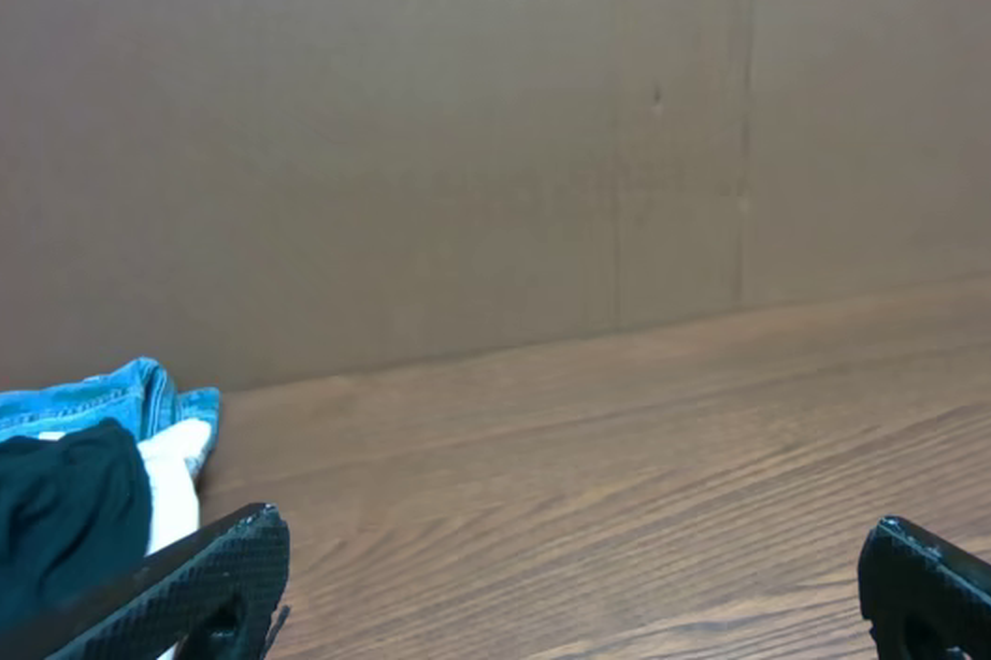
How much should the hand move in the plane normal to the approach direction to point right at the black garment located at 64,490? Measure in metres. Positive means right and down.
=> -0.314, 0.180
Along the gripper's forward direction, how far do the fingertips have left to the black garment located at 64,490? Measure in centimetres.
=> 21.3
